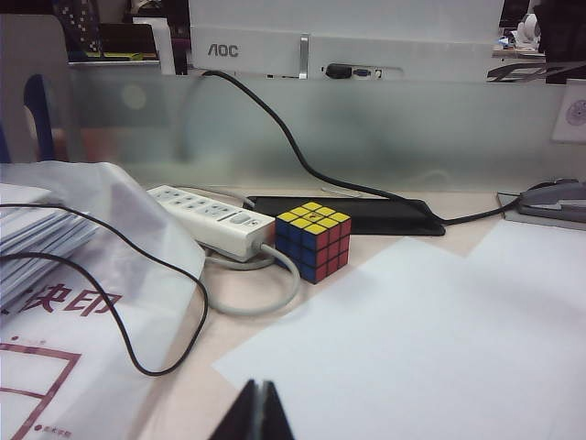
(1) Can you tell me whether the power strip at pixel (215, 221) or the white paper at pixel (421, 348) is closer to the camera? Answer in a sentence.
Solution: Of the white paper at pixel (421, 348) and the power strip at pixel (215, 221), the one nearer the lens is the white paper.
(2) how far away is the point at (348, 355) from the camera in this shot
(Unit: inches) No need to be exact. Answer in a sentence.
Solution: The z-distance from the camera to the point at (348, 355) is 13in.
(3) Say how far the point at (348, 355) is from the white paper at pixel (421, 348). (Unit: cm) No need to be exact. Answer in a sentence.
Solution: The vector from the point at (348, 355) to the white paper at pixel (421, 348) has a length of 6cm.
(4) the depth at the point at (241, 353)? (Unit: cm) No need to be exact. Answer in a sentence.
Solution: Measured from the camera, the point at (241, 353) is 33cm away.
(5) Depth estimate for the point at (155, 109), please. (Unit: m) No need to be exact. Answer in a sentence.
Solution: The range from the camera to the point at (155, 109) is 0.60m.
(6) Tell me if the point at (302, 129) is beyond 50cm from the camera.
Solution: Yes
